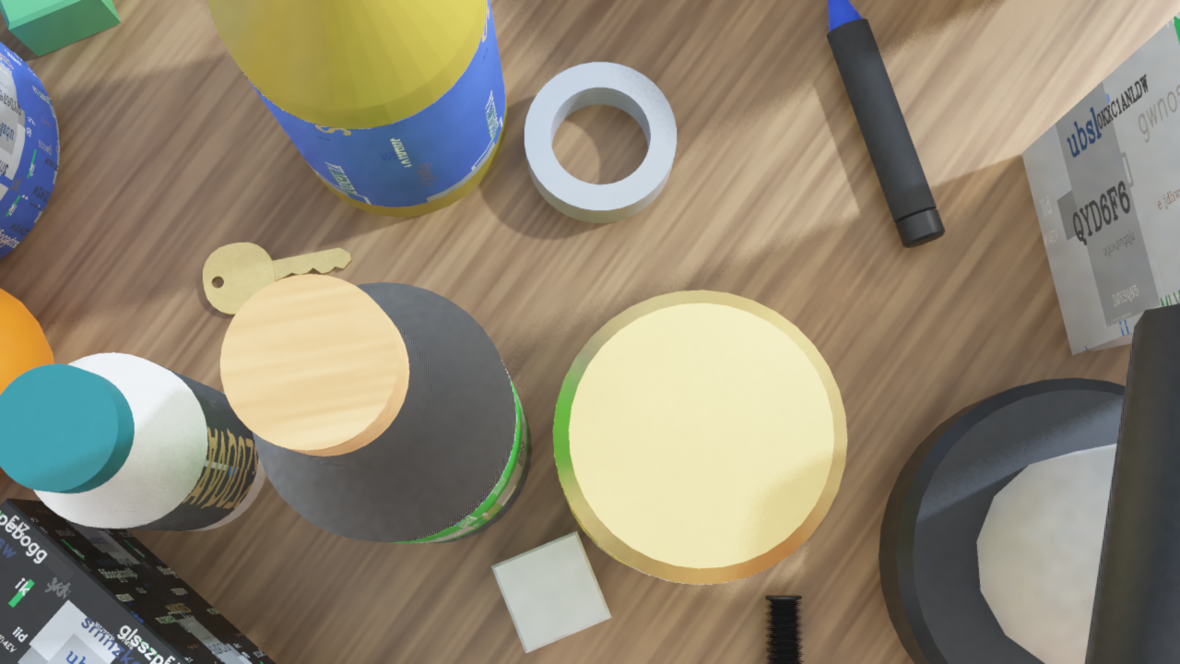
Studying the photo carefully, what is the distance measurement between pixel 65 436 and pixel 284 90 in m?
0.098

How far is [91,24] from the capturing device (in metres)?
0.493

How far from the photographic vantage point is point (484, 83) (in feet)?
1.381

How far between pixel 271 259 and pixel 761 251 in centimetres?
16.0

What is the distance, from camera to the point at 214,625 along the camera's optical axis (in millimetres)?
454

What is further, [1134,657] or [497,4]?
[497,4]

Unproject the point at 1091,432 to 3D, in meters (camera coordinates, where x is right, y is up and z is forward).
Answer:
(0.150, -0.030, 0.450)

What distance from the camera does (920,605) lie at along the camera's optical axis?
442 millimetres

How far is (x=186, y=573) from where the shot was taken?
1.565 feet

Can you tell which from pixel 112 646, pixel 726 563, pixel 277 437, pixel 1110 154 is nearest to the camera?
pixel 277 437

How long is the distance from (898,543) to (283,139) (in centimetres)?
23.6

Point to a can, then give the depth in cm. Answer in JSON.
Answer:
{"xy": [700, 437], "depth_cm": 37.4}

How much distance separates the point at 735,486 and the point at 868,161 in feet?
0.546

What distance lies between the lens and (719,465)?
373 millimetres

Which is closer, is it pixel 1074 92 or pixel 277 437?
pixel 277 437

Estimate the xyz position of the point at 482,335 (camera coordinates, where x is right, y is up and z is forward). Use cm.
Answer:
(-2.5, -0.1, 34.6)

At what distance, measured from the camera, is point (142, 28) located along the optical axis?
50.2 centimetres

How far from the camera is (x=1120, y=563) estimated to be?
298 mm
